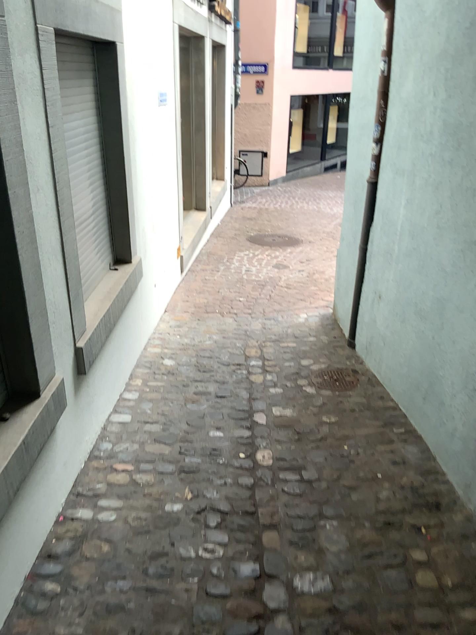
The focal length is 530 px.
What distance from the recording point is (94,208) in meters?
2.71

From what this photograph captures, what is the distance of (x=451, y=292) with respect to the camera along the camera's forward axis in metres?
2.26

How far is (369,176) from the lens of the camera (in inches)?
129

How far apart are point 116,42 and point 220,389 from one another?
194 cm

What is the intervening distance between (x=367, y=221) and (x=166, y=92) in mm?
1498

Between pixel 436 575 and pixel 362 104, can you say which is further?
pixel 362 104

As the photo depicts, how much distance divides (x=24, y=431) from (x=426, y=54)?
2.27m

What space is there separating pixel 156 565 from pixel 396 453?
122cm

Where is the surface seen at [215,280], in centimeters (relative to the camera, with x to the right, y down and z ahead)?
(-20, -29, 499)

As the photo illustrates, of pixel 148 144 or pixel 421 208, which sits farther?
pixel 148 144

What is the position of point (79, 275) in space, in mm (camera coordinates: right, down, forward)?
(-687, -153, 2297)

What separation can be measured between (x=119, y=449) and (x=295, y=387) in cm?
114

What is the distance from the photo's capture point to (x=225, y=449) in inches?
99.1

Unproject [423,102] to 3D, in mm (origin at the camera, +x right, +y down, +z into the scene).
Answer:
(861, -962, 2428)

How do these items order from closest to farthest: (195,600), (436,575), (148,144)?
(195,600) → (436,575) → (148,144)

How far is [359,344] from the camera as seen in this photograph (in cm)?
350

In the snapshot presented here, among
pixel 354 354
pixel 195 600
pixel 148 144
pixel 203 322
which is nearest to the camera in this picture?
pixel 195 600

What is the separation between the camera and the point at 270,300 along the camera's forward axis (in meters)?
4.57

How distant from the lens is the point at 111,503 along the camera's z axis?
211 cm

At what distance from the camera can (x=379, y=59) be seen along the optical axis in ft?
9.74

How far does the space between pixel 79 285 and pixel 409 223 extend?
5.34ft

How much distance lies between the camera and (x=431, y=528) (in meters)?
2.03

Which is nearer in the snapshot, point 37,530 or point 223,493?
point 37,530
